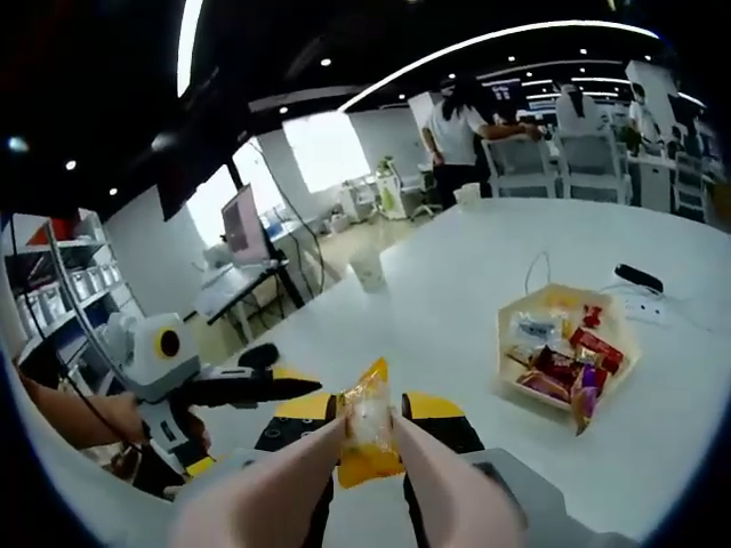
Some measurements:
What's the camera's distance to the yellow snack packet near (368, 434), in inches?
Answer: Roughly 3.8 inches from the viewpoint.
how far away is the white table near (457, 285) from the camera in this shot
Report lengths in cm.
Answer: The white table near (457, 285) sits about 44.7 centimetres away.
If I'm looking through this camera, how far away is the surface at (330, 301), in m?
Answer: It's about 0.572 metres away.
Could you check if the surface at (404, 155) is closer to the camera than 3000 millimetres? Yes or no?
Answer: No
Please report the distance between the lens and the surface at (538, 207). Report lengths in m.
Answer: Around 0.648 metres.
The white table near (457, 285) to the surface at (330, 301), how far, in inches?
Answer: 11.5 inches
